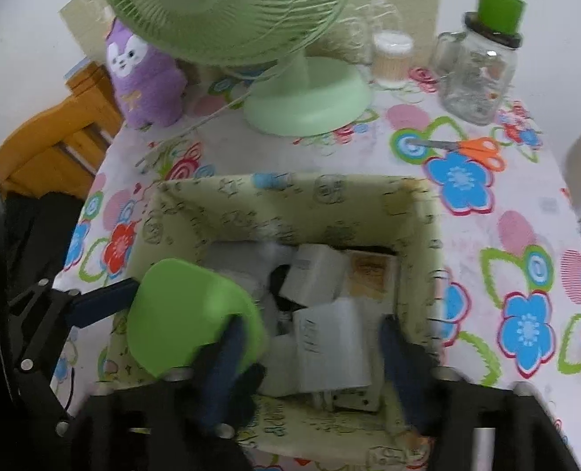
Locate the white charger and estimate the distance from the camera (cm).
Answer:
[329,351], 16.1 cm

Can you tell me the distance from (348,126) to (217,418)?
1.038ft

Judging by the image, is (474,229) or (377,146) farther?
(377,146)

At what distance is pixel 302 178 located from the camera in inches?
6.41

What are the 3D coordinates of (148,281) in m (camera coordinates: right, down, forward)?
(-0.089, 0.027, 0.153)

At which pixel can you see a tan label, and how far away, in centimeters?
(372, 276), 19.8 centimeters

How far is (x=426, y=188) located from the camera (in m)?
0.144

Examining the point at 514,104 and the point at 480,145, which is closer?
the point at 480,145

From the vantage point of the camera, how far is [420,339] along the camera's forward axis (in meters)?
0.123

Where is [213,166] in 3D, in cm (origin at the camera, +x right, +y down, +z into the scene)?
(-9.4, -8.4, 31.9)

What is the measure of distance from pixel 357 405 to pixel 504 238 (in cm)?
21.2

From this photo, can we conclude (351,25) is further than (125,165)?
No

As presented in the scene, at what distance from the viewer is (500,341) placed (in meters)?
0.176

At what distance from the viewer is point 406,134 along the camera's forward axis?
0.286 metres

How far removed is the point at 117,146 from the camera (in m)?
0.399

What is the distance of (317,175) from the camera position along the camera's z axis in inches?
6.36

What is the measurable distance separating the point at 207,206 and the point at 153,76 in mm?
279

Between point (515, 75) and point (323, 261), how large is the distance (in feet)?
1.620

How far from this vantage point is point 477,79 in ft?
0.723
